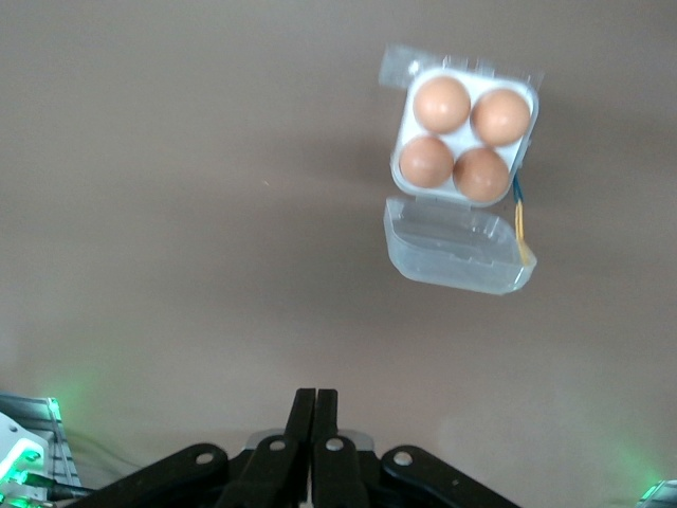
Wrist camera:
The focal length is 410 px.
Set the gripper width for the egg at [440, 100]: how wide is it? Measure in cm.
About 4.1 cm.
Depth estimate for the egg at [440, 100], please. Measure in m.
About 0.308 m.
